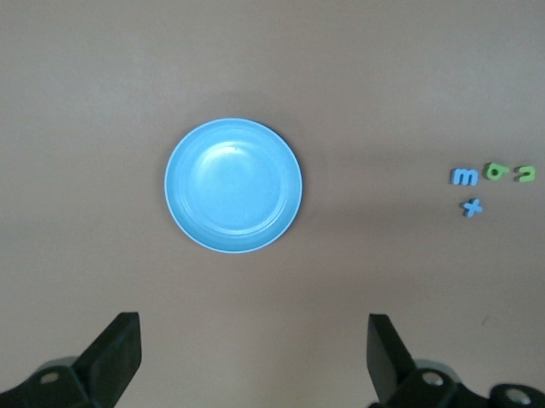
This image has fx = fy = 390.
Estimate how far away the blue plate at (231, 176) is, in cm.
57.1
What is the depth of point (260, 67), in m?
0.556
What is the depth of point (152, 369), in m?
0.641
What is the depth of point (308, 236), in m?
0.602
